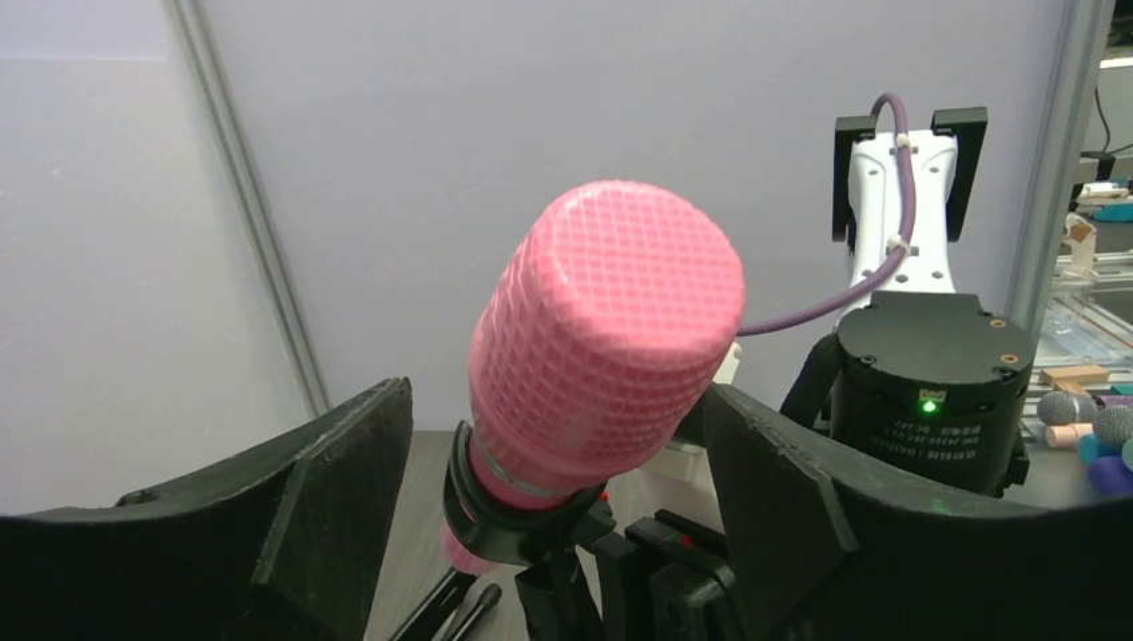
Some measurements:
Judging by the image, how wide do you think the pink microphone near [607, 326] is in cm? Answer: 3.7
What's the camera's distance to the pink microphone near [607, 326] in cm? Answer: 8.2
